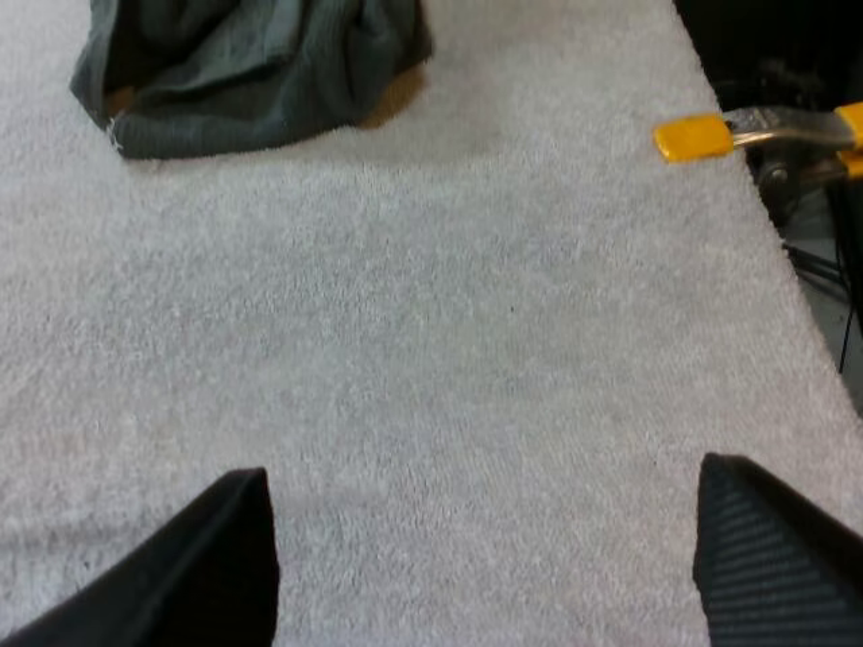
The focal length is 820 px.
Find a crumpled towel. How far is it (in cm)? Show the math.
Position in the image: (243, 68)
Endpoints: (72, 79), (391, 79)
Span in the image = 391 - 72 = 319 px
Physical span: about 16.6 cm
Depth = focal length * physical span / span in the image = 820 * 16.6 / 319 = 42.7 cm
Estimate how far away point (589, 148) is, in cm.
39.9
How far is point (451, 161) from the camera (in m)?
0.41
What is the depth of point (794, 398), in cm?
30.9
